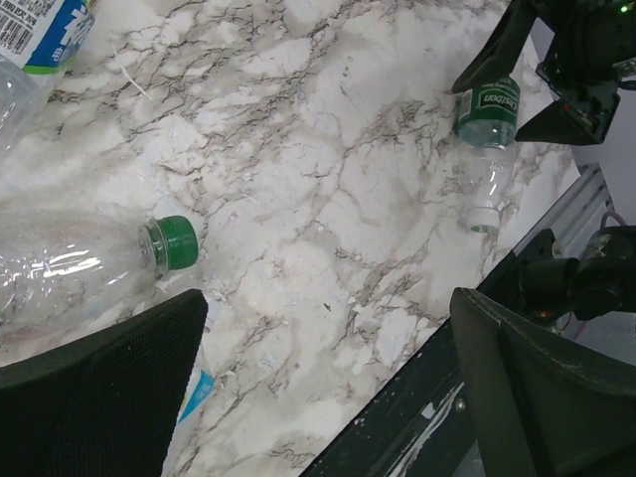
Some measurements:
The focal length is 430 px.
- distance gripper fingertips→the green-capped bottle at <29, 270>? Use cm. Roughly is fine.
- The gap between the jaw tips and the green-capped bottle at <29, 270> is about 14cm.
